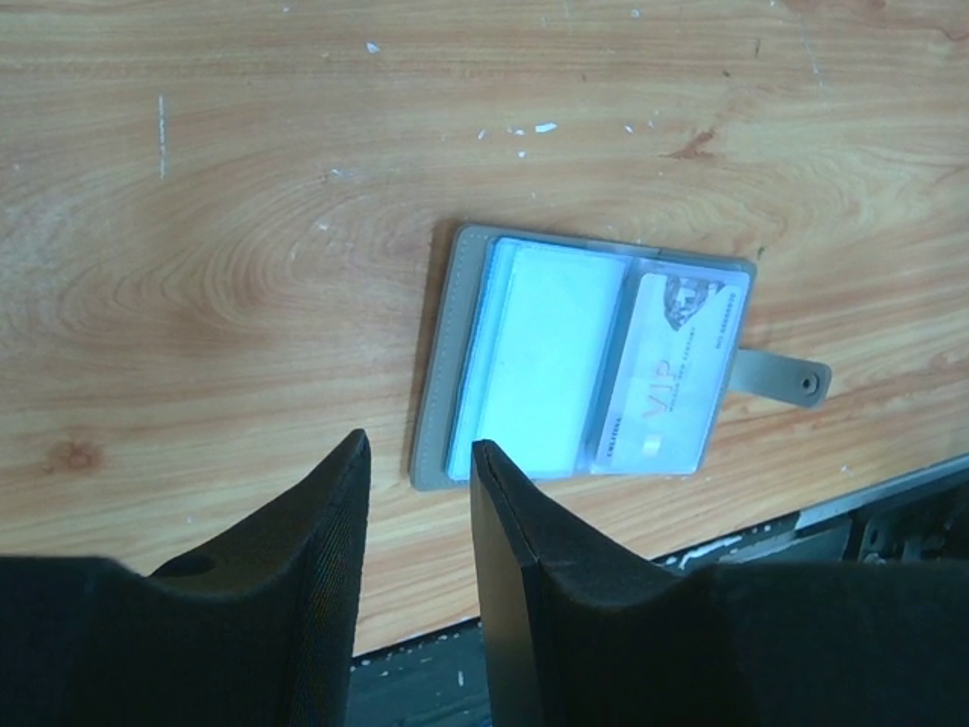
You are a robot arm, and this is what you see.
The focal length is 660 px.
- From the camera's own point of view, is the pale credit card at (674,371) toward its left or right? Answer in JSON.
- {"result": "right"}
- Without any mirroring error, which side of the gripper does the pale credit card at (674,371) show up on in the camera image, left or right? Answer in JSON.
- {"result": "right"}
